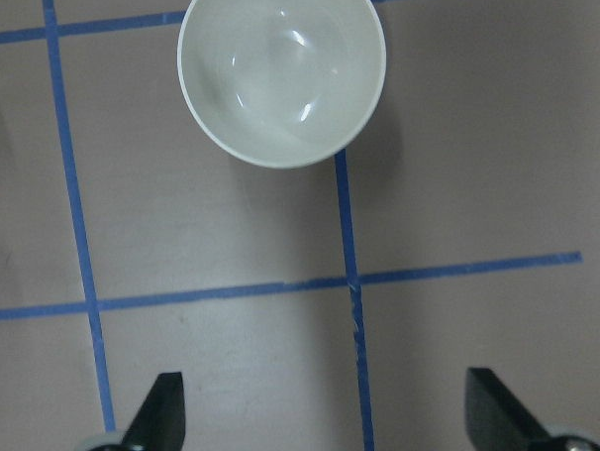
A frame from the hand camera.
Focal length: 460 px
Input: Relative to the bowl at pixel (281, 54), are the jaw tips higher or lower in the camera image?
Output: Lower
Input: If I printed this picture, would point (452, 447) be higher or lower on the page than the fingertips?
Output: Lower
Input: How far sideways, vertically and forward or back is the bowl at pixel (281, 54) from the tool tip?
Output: Left: 1.8 cm / up: 16.8 cm / forward: 25.6 cm
